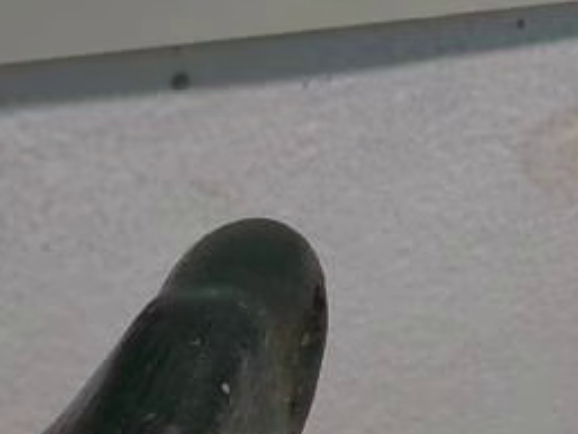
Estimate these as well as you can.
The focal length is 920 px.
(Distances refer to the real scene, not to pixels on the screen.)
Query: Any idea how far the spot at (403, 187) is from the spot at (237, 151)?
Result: Around 0.045 m
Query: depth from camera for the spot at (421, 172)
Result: Around 0.231 m
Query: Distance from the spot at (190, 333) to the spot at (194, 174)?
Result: Around 0.141 m
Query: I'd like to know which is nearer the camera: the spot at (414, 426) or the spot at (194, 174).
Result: The spot at (194, 174)
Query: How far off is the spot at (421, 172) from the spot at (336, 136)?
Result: Around 0.026 m
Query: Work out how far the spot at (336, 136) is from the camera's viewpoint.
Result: Around 0.219 m
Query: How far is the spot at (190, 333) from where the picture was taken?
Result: Around 0.076 m
